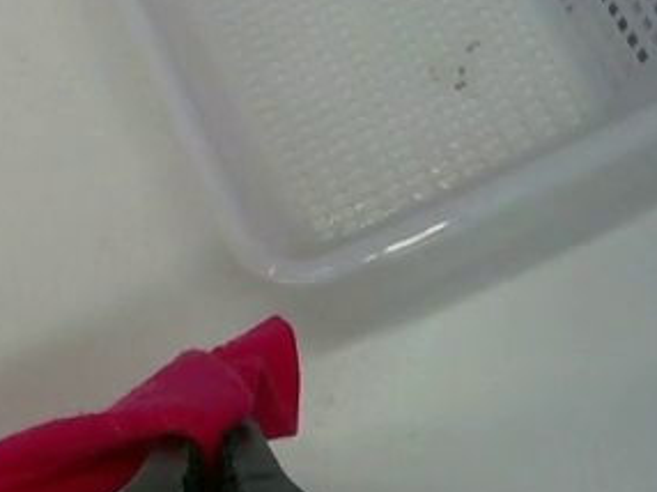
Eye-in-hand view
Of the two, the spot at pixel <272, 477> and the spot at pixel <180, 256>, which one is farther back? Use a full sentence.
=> Between the spot at pixel <272, 477> and the spot at pixel <180, 256>, the more distant from the lens is the spot at pixel <180, 256>.
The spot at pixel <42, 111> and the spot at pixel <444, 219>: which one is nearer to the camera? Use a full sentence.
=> Of the spot at pixel <42, 111> and the spot at pixel <444, 219>, the one in front from the camera's view is the spot at pixel <444, 219>.
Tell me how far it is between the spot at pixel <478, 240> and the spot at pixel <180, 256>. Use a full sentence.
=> The distance from the spot at pixel <478, 240> to the spot at pixel <180, 256> is 17.3 cm.
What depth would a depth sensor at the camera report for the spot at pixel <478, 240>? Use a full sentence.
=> Relative to the camera, the spot at pixel <478, 240> sits at a depth of 52.8 cm.
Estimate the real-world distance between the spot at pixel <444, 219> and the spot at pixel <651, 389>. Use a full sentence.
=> Going straight from the spot at pixel <444, 219> to the spot at pixel <651, 389> covers 16.5 cm.
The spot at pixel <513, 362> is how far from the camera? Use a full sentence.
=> The spot at pixel <513, 362> has a depth from the camera of 50.9 cm.
